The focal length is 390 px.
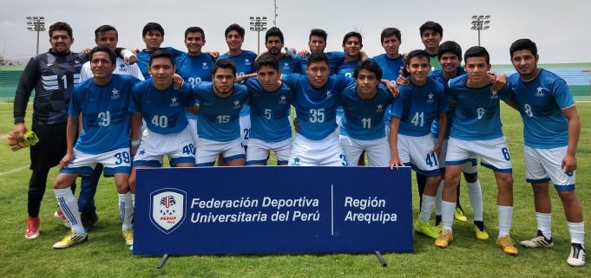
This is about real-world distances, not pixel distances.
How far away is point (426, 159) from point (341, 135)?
102cm

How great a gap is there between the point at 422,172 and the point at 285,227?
1.80 m

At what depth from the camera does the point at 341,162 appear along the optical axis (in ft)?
14.1

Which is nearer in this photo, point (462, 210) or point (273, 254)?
point (273, 254)

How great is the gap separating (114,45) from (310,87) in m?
2.73

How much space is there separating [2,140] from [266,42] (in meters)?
12.1

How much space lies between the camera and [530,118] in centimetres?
402

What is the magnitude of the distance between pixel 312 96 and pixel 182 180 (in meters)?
1.70

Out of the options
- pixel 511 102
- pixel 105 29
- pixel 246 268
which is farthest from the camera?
pixel 105 29

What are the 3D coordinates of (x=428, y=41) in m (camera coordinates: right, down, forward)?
(1.69, -1.25, 4.96)

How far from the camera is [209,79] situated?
5652mm

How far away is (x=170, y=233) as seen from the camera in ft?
12.4

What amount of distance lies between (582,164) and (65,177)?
969cm

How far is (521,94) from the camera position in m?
4.02

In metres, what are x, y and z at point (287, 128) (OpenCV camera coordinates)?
(-0.09, -0.12, 4.68)

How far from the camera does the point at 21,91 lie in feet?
15.0

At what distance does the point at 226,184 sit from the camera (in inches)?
150

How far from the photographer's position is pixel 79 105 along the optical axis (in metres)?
4.19

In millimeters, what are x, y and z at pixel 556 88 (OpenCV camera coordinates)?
(2517, -485, 3762)

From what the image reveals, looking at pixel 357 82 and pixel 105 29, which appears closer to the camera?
pixel 357 82

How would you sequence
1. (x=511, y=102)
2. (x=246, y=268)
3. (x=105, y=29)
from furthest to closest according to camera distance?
1. (x=105, y=29)
2. (x=511, y=102)
3. (x=246, y=268)

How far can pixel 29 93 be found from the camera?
4.56 m

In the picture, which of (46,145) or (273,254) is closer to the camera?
(273,254)
